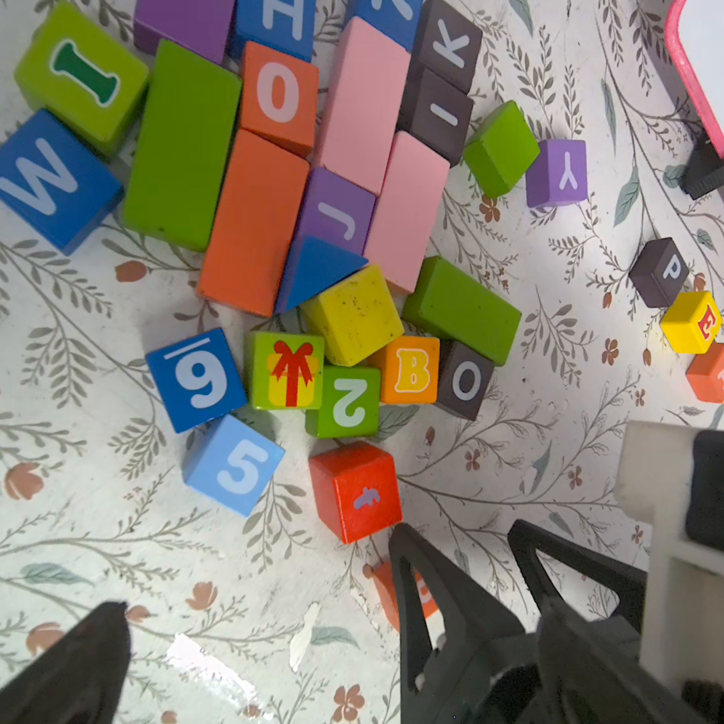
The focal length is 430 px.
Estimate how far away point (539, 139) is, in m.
0.241
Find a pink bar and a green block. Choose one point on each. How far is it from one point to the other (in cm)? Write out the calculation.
Pink bar: at (370, 59), depth ≈ 17.9 cm
Green block: at (452, 305), depth ≈ 20.8 cm
Difference across the image ≈ 10.0 cm
Depth difference = 20.8 - 17.9 = 2.9 cm
Distance = √(difference across the image² + depth difference²) = √(10.0² + 2.9²) = 10.4 cm
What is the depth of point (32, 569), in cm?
15.7
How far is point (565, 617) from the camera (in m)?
0.088
